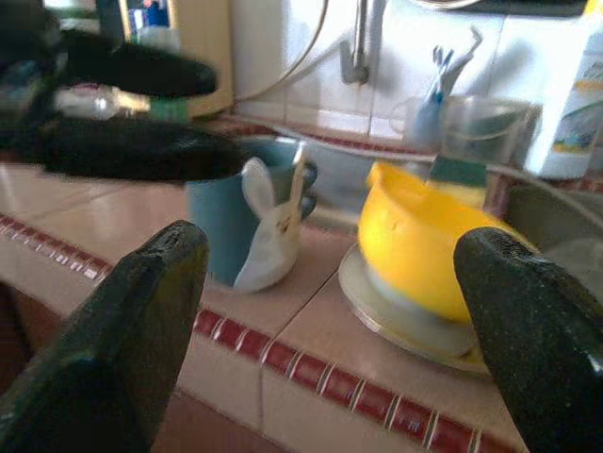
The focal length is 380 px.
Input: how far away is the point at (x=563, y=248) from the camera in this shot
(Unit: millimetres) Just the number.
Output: 501
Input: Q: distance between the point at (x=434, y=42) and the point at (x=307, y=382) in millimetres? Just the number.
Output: 613
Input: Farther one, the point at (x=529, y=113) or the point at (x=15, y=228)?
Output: point at (x=529, y=113)
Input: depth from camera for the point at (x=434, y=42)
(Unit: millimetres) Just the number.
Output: 636
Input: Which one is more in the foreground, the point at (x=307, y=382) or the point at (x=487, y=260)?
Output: point at (x=487, y=260)
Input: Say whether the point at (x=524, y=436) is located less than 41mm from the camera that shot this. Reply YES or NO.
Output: NO
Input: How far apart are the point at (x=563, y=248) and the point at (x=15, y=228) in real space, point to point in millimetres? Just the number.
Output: 644
